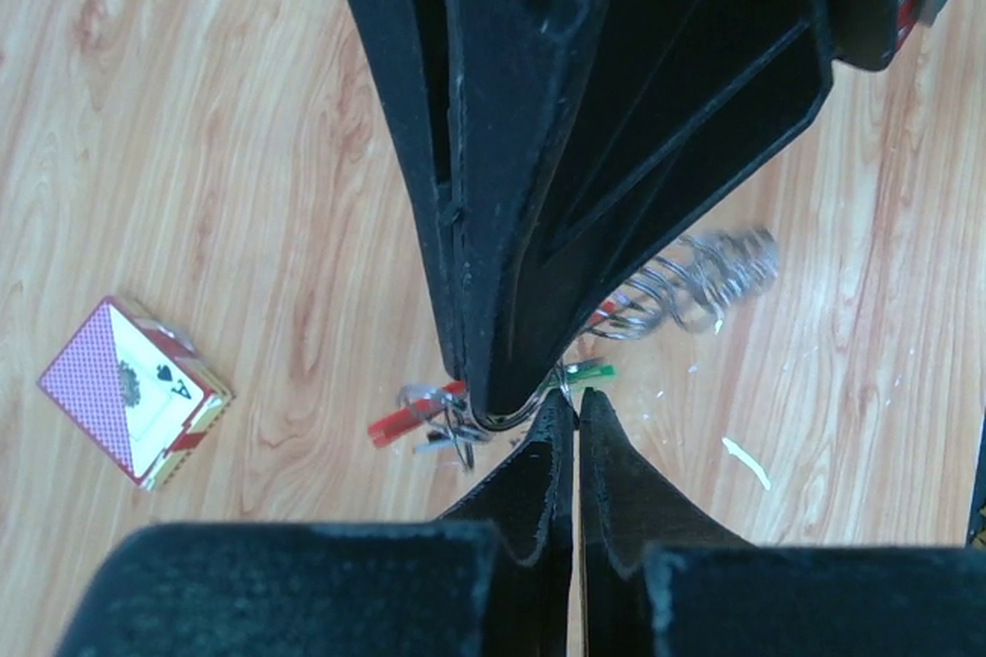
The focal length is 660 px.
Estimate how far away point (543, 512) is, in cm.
8.2
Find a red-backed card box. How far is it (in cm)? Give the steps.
Pixel: (129, 380)
Endpoints: (80, 329), (196, 445)
Span in pixels = sqrt((196 - 80)^2 + (445 - 329)^2) = 164 px
Physical span: about 9.4 cm
Depth = focal length * physical span / span in pixels = 660 * 9.4 / 164 = 37.8 cm
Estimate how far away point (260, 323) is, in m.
0.38
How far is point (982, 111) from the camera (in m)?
0.34
